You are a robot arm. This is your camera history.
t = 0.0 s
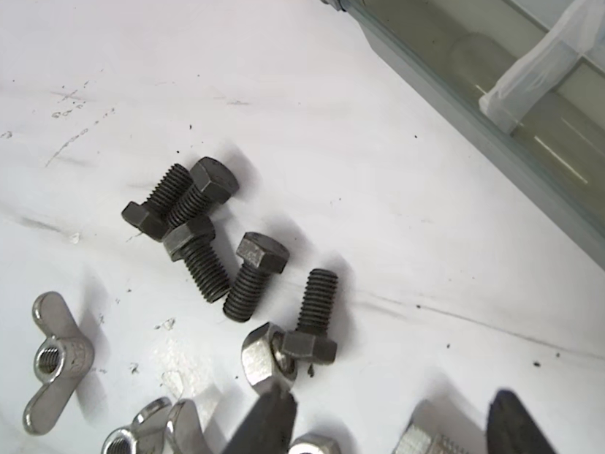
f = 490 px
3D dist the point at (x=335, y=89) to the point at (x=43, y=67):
0.196 m
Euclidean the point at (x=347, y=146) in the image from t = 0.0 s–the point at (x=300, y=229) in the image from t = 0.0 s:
0.043 m
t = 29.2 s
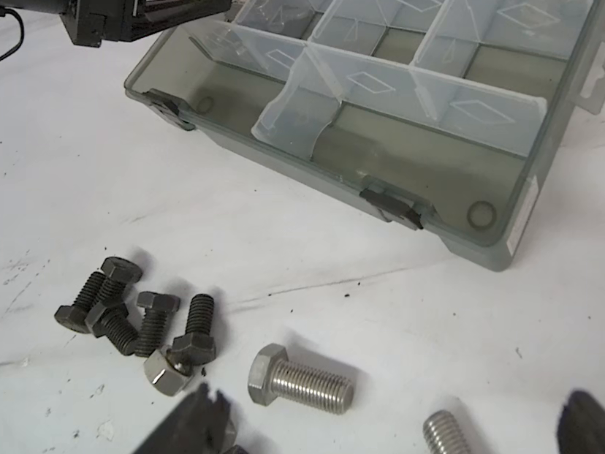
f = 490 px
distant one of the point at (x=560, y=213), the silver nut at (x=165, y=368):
The silver nut at (x=165, y=368)
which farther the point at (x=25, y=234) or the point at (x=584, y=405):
The point at (x=25, y=234)
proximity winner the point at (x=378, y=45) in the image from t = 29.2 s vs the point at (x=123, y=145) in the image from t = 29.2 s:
The point at (x=378, y=45) in the image from t = 29.2 s
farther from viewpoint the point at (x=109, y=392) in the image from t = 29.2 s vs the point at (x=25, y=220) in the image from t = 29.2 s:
The point at (x=25, y=220) in the image from t = 29.2 s
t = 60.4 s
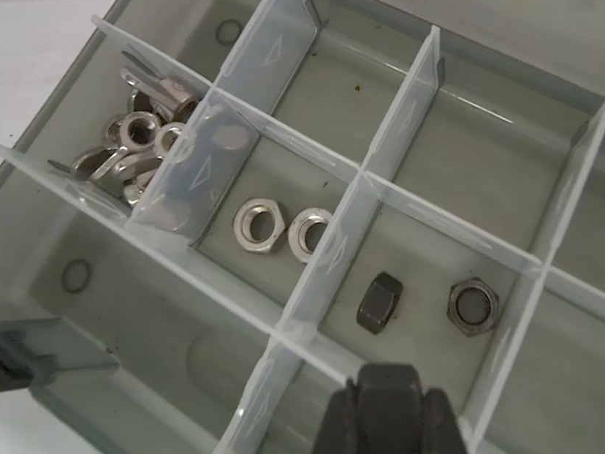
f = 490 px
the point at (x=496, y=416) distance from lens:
0.209 m
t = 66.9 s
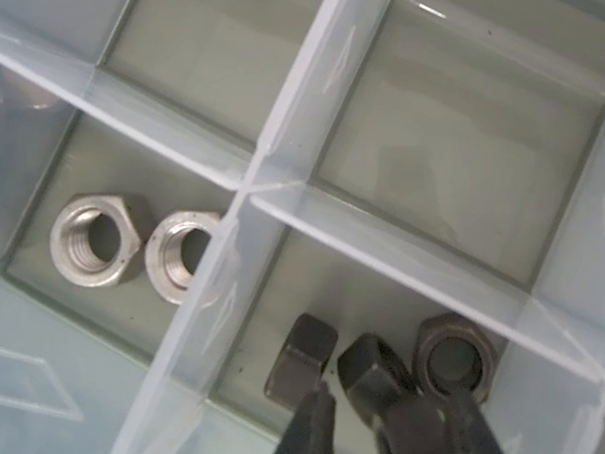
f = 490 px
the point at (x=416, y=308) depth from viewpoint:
0.143 m
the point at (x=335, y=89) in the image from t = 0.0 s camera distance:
0.243 m
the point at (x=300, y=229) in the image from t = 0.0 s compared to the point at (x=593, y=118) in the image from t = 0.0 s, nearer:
The point at (x=593, y=118) in the image from t = 0.0 s
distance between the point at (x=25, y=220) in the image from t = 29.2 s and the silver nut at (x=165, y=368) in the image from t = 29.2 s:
0.233 m
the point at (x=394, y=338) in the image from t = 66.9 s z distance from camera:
0.145 m
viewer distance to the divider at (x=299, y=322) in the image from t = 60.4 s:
0.201 m
